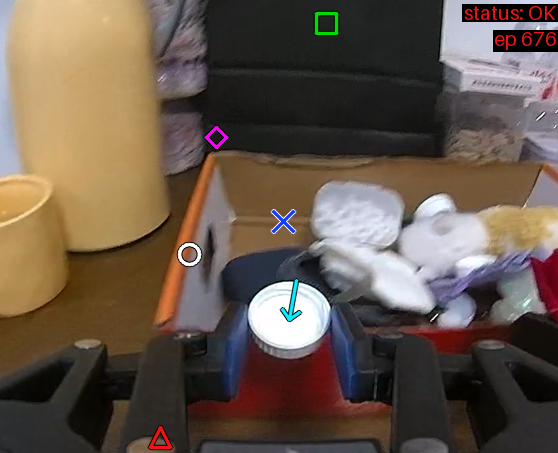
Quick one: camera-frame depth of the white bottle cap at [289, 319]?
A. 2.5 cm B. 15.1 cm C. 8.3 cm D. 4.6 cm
B.
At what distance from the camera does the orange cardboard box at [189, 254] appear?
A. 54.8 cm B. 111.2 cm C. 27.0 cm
C.
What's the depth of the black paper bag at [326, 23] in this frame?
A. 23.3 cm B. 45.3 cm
B.
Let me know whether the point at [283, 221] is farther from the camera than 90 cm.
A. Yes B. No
B.
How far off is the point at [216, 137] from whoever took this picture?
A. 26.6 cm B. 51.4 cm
B.
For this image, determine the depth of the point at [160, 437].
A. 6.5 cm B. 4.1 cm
A.
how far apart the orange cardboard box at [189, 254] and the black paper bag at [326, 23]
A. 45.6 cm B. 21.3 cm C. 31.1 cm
C.
